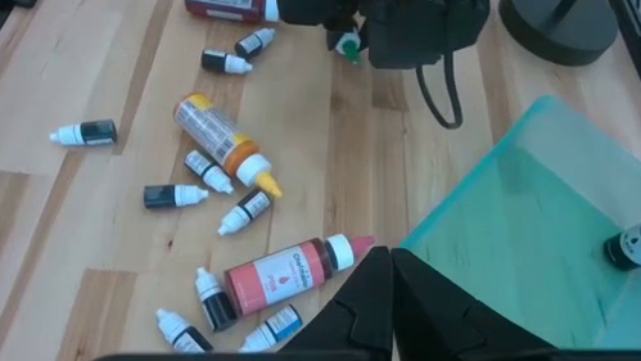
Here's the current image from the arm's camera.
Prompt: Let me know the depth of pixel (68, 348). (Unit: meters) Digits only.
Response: 0.297

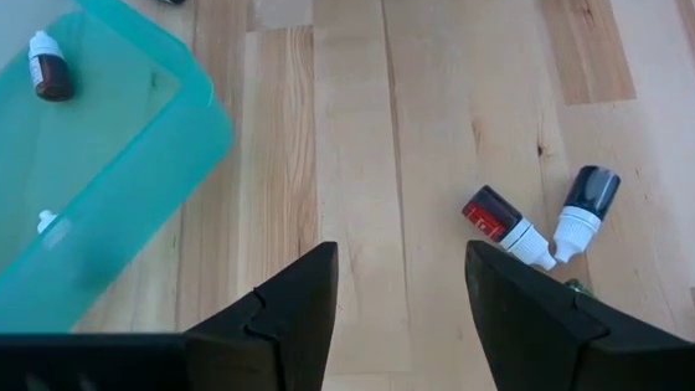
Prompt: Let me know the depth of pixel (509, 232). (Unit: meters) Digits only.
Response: 0.184

